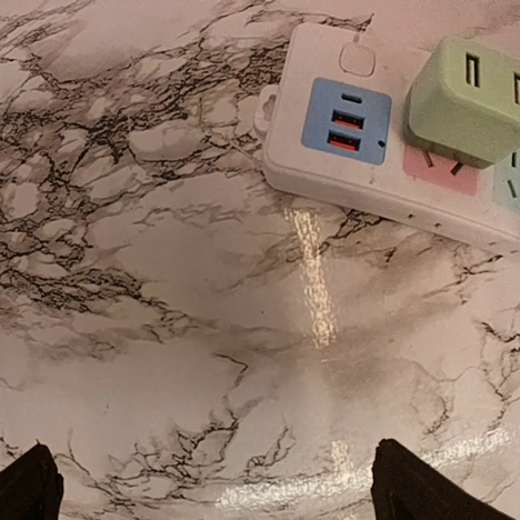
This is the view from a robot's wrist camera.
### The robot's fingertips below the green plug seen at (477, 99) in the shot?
Yes.

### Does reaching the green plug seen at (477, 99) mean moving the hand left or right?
Right, that's it.

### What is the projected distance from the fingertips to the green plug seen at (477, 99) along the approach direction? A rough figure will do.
0.04 metres or so.

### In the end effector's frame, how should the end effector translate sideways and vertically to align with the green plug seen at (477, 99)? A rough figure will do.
It's 0.08 metres to the right and 0.10 metres up in the gripper's frame.

